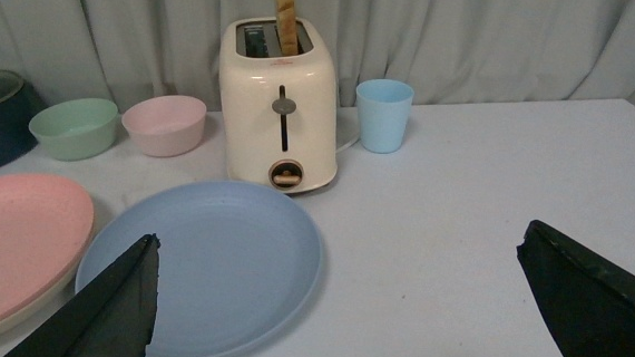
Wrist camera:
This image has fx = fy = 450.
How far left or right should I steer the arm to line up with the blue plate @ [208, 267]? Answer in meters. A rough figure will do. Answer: Left by 0.08 meters.
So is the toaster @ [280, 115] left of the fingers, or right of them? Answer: Left.
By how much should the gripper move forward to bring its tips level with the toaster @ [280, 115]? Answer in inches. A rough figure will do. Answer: Approximately 14 inches.
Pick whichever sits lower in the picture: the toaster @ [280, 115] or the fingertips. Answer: The fingertips.
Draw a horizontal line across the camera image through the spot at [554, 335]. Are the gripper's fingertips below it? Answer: No.
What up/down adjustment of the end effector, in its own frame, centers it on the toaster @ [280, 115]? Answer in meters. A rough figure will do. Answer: Down by 0.15 meters.
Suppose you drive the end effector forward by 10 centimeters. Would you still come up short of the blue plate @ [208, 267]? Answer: Yes.
